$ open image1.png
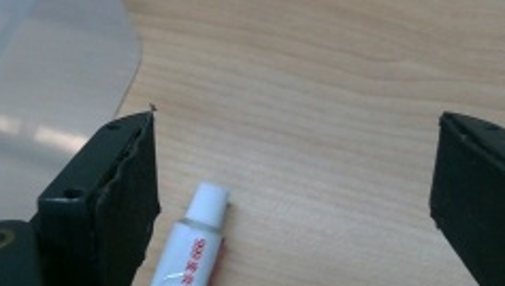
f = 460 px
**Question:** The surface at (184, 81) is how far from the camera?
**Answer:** 0.22 m

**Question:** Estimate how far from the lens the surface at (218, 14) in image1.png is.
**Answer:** 0.23 m

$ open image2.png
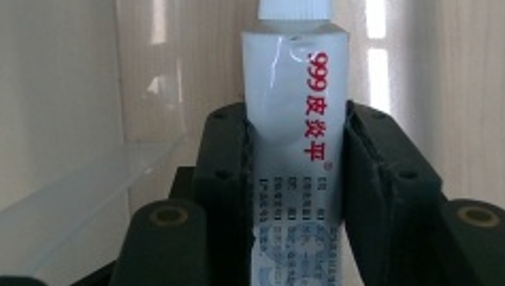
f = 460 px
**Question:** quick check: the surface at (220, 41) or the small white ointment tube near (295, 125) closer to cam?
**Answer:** the small white ointment tube near (295, 125)

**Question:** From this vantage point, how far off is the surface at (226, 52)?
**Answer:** 0.14 m

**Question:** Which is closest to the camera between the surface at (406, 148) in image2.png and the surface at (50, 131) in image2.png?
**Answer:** the surface at (406, 148) in image2.png

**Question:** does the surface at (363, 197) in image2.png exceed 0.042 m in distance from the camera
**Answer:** yes

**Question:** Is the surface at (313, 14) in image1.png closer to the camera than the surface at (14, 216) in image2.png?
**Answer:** no

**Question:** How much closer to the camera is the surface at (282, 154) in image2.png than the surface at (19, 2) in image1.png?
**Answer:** 0.04 m

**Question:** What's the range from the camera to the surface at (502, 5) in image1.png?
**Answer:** 0.23 m

